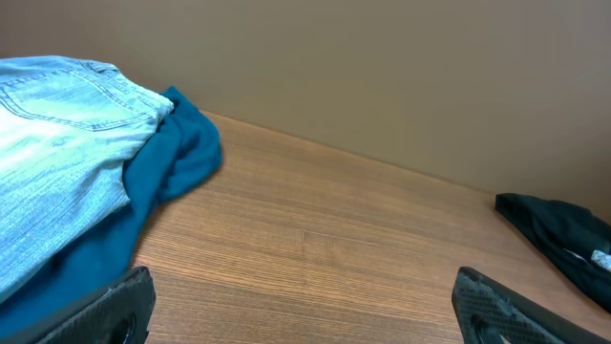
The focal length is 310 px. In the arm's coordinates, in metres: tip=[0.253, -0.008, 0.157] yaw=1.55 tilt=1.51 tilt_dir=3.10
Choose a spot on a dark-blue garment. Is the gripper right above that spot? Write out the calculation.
Dark-blue garment: pixel (181, 152)
Where the gripper would land: below the picture
Error right in the picture ~ -0.122 m
Error up in the picture ~ 0.303 m
Picture right, in the arm's axes = (cos(yaw), sin(yaw)) = (cos(1.55), sin(1.55)) = (0.021, 1.000)
Picture up, in the arm's axes = (-sin(yaw), cos(yaw)) = (-1.000, 0.021)
Move = error right * picture right + error up * picture up = -0.122 * (0.021, 1.000) + 0.303 * (-1.000, 0.021) = (-0.306, -0.116) m
Target = tip + move = (0.253, -0.008) + (-0.306, -0.116) = (-0.053, -0.124) m
Length of the move = sqrt((-0.306)**2 + (-0.116)**2) = 0.327 m
Lined up (within 0.02 m)? 0.327 >= 0.02, so no
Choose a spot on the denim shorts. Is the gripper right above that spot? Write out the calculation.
Denim shorts: pixel (48, 143)
Where the gripper would land: below the picture
Error right in the picture ~ -0.214 m
Error up in the picture ~ 0.195 m
Picture right, in the arm's axes = (cos(yaw), sin(yaw)) = (cos(1.55), sin(1.55)) = (0.021, 1.000)
Picture up, in the arm's axes = (-sin(yaw), cos(yaw)) = (-1.000, 0.021)
Move = error right * picture right + error up * picture up = -0.214 * (0.021, 1.000) + 0.195 * (-1.000, 0.021) = (-0.199, -0.210) m
Target = tip + move = (0.253, -0.008) + (-0.199, -0.210) = (0.054, -0.218) m
Length of the move = sqrt((-0.199)**2 + (-0.210)**2) = 0.289 m
Lined up (within 0.02 m)? 0.289 >= 0.02, so no
